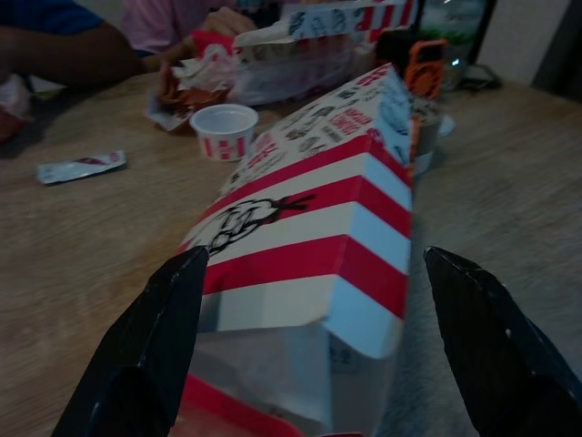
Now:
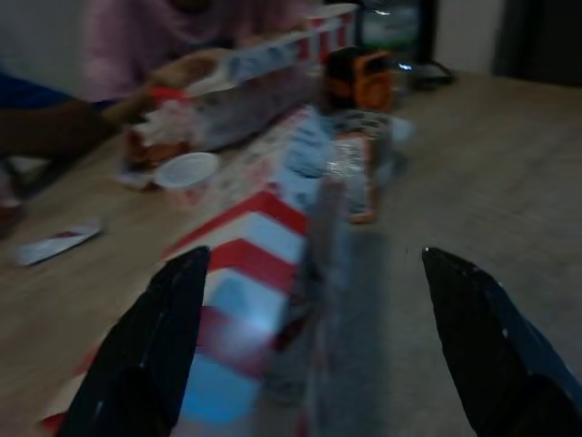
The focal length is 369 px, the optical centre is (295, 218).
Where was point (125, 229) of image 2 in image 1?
[151, 168]
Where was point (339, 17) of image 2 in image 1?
out of view
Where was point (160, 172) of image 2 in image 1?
[195, 117]
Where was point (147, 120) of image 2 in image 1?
[183, 65]
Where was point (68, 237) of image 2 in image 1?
[91, 164]
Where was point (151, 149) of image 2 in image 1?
[185, 93]
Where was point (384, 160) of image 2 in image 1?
[426, 149]
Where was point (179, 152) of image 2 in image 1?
[215, 101]
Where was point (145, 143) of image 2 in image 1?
[178, 86]
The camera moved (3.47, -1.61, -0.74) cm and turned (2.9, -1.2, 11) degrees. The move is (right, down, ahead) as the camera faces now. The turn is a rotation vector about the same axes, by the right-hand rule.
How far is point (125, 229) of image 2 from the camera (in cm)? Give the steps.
Same point in image 1: (151, 168)
Lens distortion: small
Without the rotation = (151, 168) rotated by (-2.9, 1.2, -11) degrees = (155, 214)
Shift in x = 155 - 125 = 30 px
Pixels from centre = 155 - 295 = -140 px
Depth = (focal length * move right - pixels from centre * move ahead) / shift = (369 * 3.47 - (-140) * (-0.74)) / 30 = (1280.43 - 103.6) / 30 = 1176.83 / 30 = 39.2 cm
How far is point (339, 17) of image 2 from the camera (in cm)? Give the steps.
Same point in image 1: out of view, so can't triangulate
Depth by eye: about 53.5 cm
